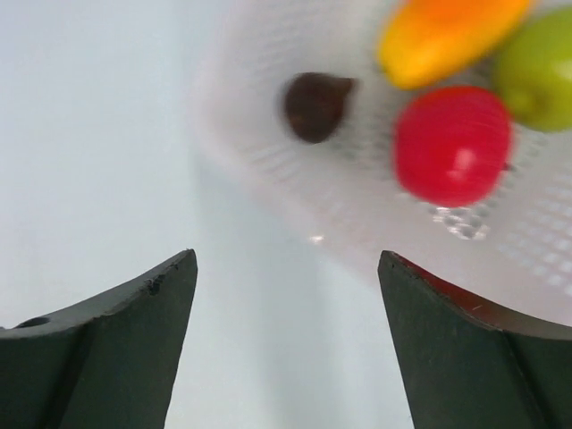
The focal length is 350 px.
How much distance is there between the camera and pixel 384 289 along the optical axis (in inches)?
5.66

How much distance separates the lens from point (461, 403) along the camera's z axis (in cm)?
7.9

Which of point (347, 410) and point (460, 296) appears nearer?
point (460, 296)

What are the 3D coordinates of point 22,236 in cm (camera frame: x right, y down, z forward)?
(-31.6, 2.5, 40.4)

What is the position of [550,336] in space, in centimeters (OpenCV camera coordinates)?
(4.6, 2.1, 6.1)

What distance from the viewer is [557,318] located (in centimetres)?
28.9

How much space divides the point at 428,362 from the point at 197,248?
0.979 ft

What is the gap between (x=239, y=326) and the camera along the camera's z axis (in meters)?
0.360

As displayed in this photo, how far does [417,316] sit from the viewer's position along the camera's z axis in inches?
4.15

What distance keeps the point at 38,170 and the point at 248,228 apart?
25.8 centimetres

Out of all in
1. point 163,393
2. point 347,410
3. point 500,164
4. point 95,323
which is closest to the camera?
point 95,323

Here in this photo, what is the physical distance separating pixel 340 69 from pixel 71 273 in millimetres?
365

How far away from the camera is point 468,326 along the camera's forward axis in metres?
0.075

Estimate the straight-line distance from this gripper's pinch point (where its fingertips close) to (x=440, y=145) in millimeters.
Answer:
141

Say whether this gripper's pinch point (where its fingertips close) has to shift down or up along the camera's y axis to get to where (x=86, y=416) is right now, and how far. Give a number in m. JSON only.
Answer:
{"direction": "down", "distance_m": 0.026}

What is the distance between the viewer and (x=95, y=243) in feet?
1.270

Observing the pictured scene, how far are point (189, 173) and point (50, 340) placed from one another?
313mm

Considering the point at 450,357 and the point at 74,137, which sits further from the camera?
the point at 74,137

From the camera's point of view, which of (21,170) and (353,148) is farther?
(21,170)

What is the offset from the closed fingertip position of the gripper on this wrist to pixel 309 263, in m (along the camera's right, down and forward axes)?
(0.019, 0.029, 0.189)

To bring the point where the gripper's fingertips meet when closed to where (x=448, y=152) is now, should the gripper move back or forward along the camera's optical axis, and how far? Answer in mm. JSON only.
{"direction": "forward", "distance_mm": 76}

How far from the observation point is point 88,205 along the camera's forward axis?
15.15 inches

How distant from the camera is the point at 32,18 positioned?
1.249 feet

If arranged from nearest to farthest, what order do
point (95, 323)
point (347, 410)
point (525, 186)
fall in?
point (95, 323) → point (525, 186) → point (347, 410)

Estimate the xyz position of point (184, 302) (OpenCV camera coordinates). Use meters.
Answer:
(-0.041, 0.033, 0.133)

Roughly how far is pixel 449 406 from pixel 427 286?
3.1 cm
